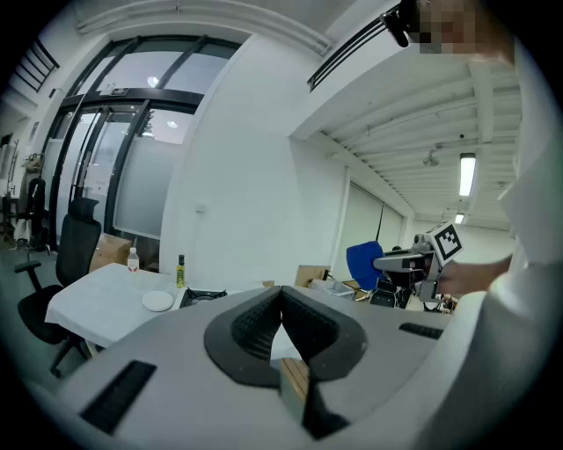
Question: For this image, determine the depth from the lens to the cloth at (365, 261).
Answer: About 0.26 m from the camera.

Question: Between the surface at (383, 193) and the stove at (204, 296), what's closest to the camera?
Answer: The stove at (204, 296), by the look of it.

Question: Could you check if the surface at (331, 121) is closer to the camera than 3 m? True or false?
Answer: true

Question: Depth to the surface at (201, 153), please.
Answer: 1.20 m from the camera.

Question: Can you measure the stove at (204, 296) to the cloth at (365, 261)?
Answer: Best guess: 0.68 m.

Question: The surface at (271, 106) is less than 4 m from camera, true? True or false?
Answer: true

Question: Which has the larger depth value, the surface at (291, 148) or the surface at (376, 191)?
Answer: The surface at (376, 191).

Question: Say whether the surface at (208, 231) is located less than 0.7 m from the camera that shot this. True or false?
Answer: false

